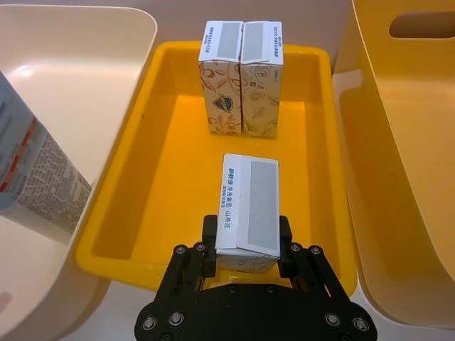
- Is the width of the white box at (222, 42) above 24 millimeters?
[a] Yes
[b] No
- a
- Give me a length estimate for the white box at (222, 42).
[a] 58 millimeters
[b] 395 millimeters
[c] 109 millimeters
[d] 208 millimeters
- c
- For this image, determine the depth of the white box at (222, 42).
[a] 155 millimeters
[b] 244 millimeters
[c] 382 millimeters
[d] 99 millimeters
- b
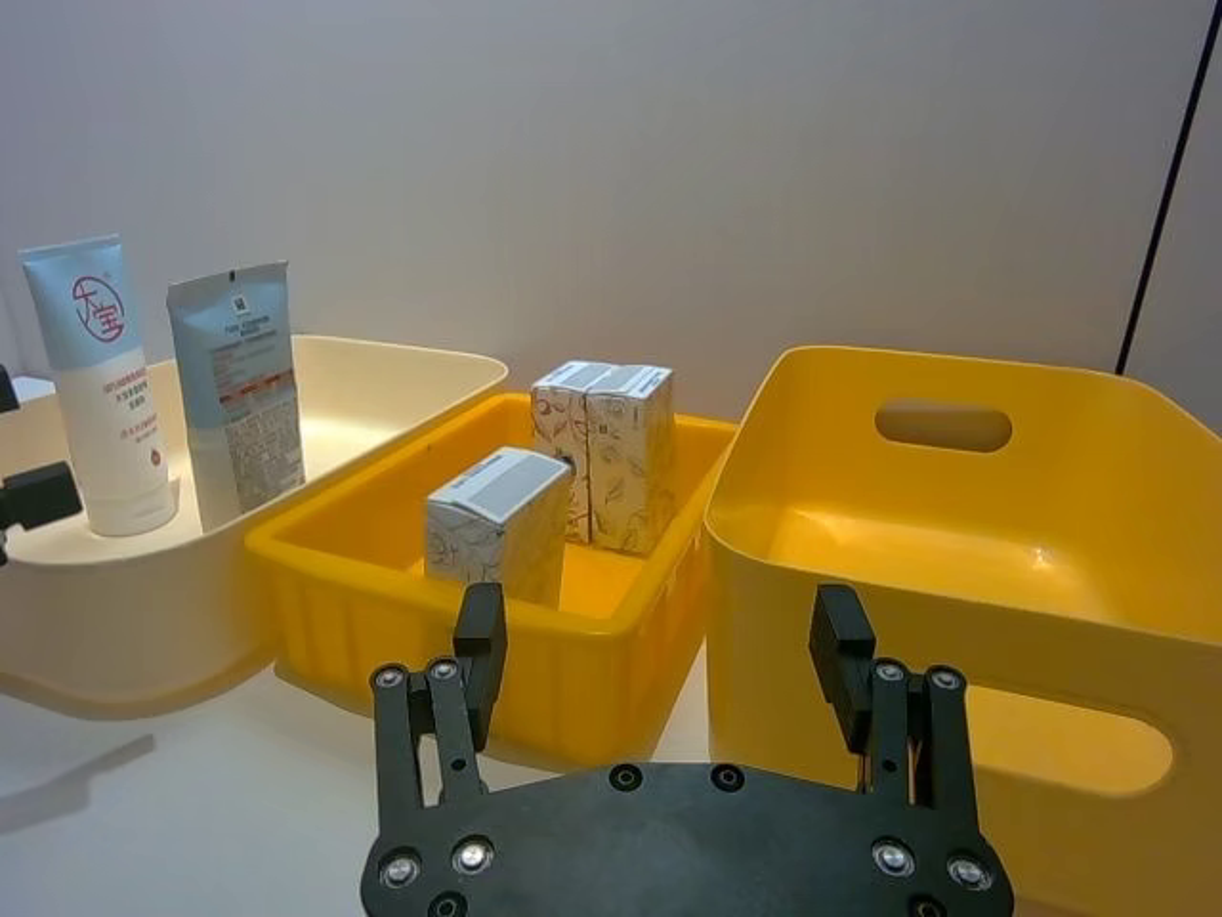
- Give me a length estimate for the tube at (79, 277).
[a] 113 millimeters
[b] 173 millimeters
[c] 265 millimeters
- b
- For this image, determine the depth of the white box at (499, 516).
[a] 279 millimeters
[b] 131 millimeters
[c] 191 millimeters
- a
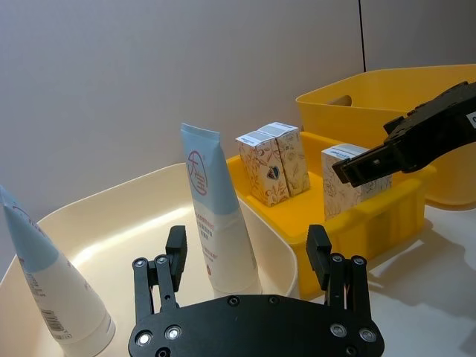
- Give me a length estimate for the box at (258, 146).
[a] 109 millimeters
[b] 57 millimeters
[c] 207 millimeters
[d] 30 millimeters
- a
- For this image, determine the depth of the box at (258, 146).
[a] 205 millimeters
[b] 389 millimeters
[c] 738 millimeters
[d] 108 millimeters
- b
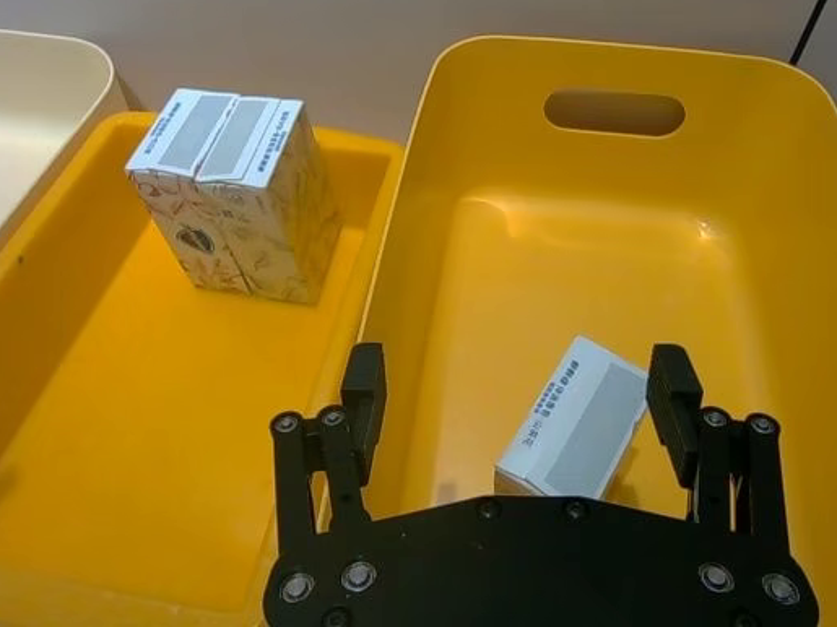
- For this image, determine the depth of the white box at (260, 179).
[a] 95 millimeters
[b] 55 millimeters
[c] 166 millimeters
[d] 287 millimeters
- d
